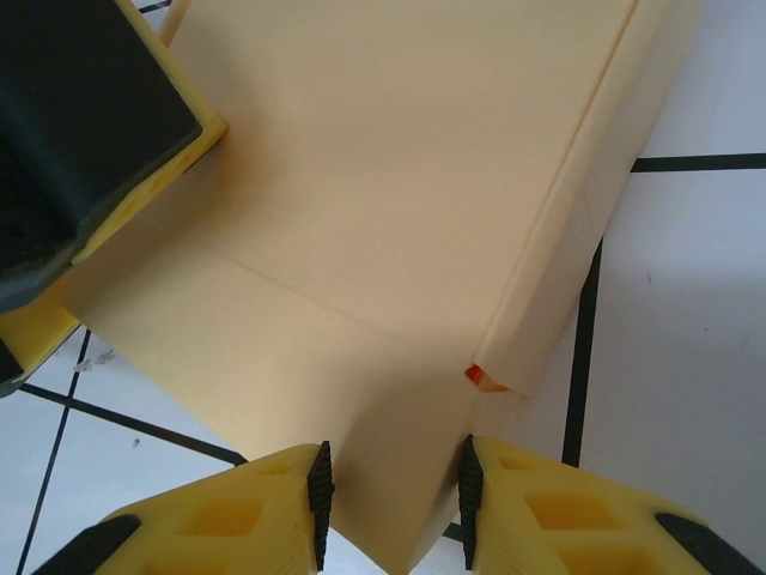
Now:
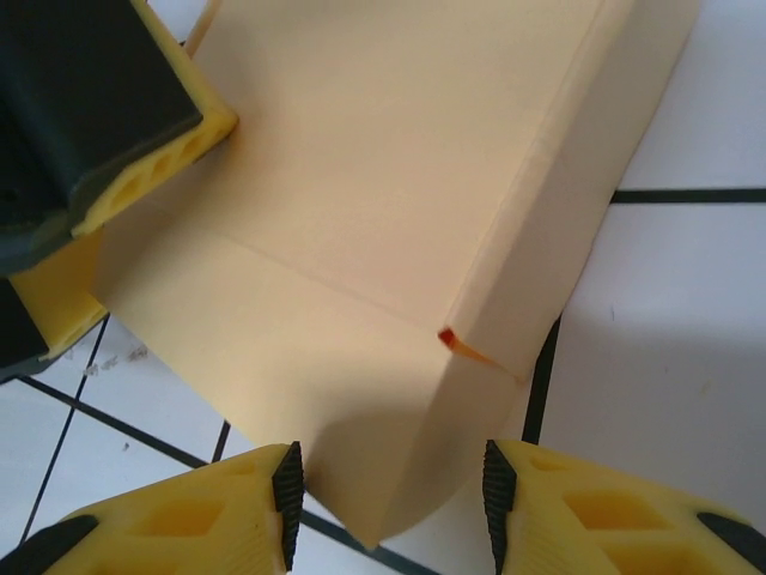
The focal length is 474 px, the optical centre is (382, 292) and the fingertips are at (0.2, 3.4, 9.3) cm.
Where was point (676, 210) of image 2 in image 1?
[699, 176]
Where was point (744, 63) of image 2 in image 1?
out of view
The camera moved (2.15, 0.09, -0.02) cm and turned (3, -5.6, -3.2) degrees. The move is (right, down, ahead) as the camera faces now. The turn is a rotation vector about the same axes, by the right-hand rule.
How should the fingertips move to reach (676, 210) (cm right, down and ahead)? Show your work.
Same point in image 1: (699, 176)
Lens distortion: small
Corrected for the turn = (699, 176) rotated by (-3, 5.6, 3.2) degrees = (773, 215)
Disparity in x = 773 − 676 = 97 px
Pixels from centre = 773 − 382 = 391 px
Depth = (focal length × move right − pixels from centre × move ahead) ÷ disparity = (474 × 2.15 − 391 × (-0.02)) ÷ 97 = (1019.1 − (-7.82)) ÷ 97 = 1026.92 ÷ 97 = 10.6 cm
Right of the camera = (x − centre x) × depth ÷ focal length = (676 − 382) × 10.6 ÷ 474 = 6.6 cm
Down from the camera = (y − centre y) × depth ÷ focal length = (210 − 292) × 10.6 ÷ 474 = -1.8 cm
From the fingertips = (right, down, depth) − fingertips = (6.6, -1.8, 10.6) − (0.2, 3.4, 9.3) = (6.4, -5.2, 1.3) cm
Between the fingers? no
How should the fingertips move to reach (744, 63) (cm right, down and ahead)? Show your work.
Same point in image 1: out of view, so can't triangulate
Depth ≈ 11.1 cm
Right of the camera = (x − centre x) × depth ÷ focal length = (744 − 382) × 11.1 ÷ 474 = 8.5 cm
Down from the camera = (y − centre y) × depth ÷ focal length = (63 − 292) × 11.1 ÷ 474 = -5.4 cm
From the fingertips = (right, down, depth) − fingertips = (8.5, -5.4, 11.1) − (0.2, 3.4, 9.3) = (8.3, -8.8, 1.8) cm
Between the fingers? no
